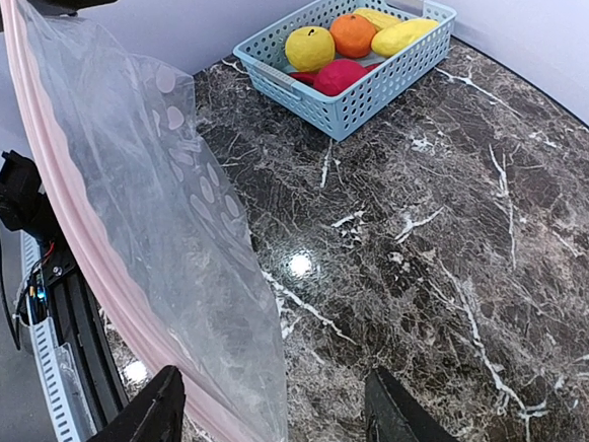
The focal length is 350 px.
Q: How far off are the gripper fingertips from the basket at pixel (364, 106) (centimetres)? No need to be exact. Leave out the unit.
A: 39
